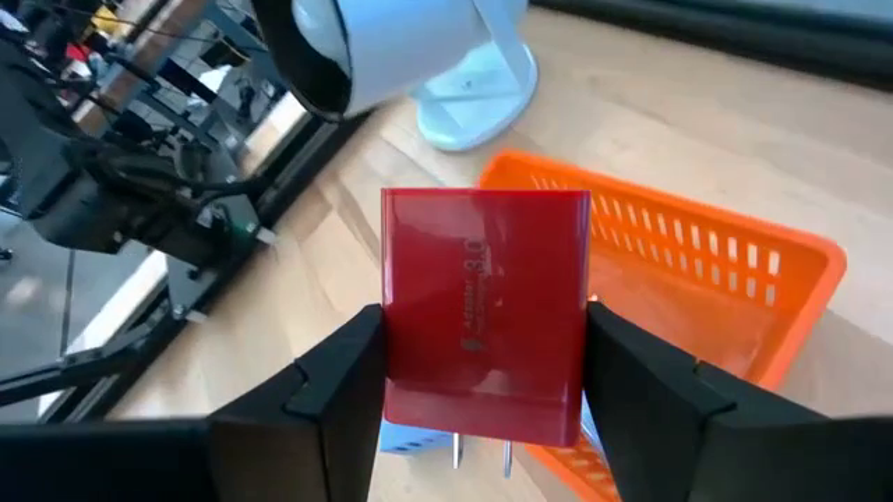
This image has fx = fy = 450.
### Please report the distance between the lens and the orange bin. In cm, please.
Approximately 19.1 cm.

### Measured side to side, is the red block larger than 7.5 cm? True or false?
False.

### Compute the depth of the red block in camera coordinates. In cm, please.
Approximately 9.6 cm.

